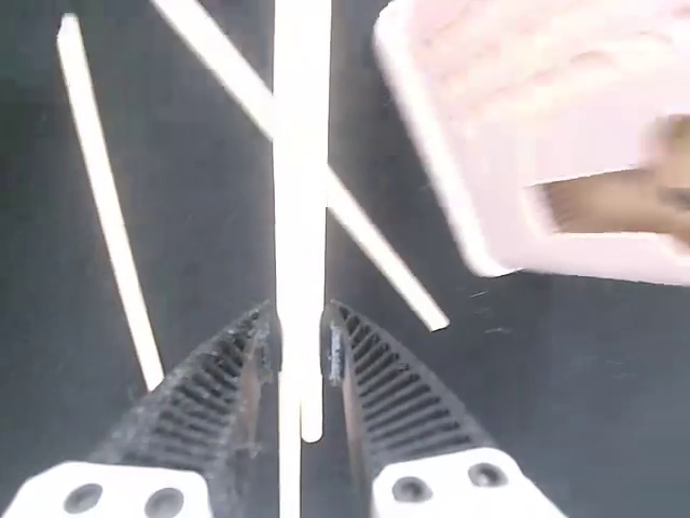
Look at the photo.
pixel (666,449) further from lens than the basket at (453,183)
Yes.
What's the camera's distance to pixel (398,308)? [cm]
24.3
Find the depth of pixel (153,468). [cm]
7.7
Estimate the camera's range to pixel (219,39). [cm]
21.0
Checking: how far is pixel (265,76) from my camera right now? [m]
0.218
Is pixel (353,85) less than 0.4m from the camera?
Yes.
